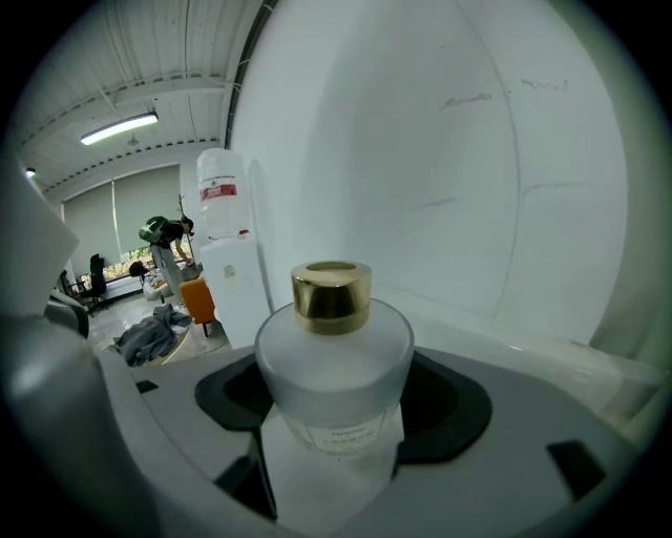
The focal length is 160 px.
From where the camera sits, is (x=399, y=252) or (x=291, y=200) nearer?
(x=399, y=252)

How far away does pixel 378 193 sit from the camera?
0.172m

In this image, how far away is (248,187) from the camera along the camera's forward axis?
756 millimetres

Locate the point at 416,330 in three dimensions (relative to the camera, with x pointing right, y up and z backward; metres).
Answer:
(0.083, -0.065, -0.149)

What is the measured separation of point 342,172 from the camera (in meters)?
0.209

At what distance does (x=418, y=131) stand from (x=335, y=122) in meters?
0.146

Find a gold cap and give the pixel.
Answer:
(333, 297)

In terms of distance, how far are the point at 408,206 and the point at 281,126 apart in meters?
0.455

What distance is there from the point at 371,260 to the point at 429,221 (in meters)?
0.089

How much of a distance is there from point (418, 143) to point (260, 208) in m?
0.691

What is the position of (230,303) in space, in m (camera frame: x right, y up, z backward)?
(-0.580, -0.194, -0.764)

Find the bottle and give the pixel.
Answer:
(334, 369)

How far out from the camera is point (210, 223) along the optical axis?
69.7 cm

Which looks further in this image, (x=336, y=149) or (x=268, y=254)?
(x=268, y=254)

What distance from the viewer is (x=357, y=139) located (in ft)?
0.568

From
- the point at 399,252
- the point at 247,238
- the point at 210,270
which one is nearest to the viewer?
the point at 399,252

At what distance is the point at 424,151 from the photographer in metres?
0.118

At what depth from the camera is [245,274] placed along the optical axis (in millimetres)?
779

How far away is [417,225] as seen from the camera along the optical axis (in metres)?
0.144
